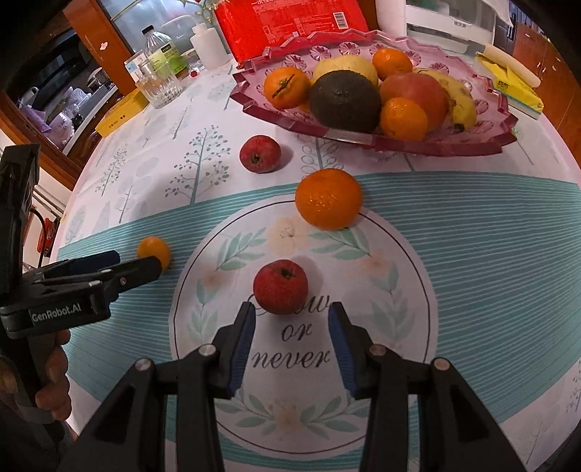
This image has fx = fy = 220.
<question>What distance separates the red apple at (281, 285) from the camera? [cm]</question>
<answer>12.5 centimeters.</answer>
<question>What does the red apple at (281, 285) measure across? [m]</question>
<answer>0.033 meters.</answer>
